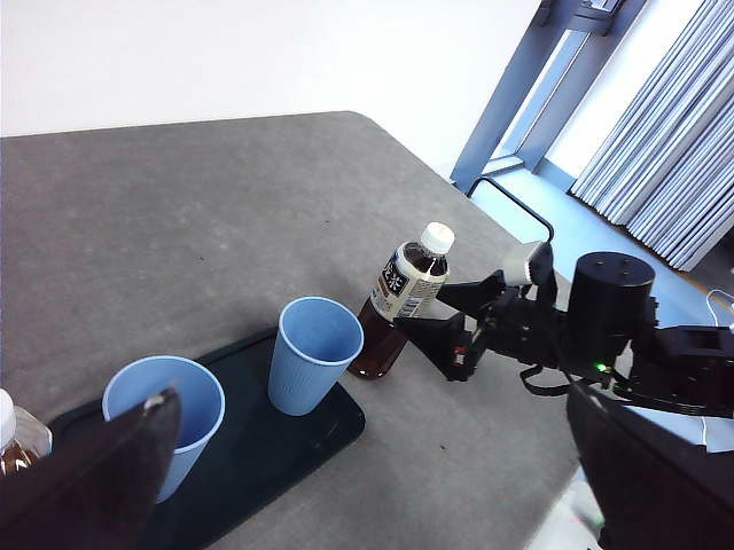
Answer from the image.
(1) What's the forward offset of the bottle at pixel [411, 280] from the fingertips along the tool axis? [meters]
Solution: 0.396 m
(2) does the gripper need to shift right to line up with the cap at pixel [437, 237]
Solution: Yes
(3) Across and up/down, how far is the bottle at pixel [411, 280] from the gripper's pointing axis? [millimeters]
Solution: 35 mm to the right / 121 mm down
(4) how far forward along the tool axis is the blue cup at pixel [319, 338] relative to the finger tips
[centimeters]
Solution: 39.1 cm
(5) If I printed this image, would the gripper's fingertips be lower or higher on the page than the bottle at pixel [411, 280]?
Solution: Lower
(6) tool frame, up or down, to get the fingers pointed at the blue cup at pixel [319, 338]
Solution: Down
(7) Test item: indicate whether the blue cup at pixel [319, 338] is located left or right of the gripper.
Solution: Left
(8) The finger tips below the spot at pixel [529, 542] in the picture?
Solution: No
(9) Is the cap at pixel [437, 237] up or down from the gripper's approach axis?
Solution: Down
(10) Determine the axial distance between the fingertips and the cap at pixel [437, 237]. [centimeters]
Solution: 39.8 cm
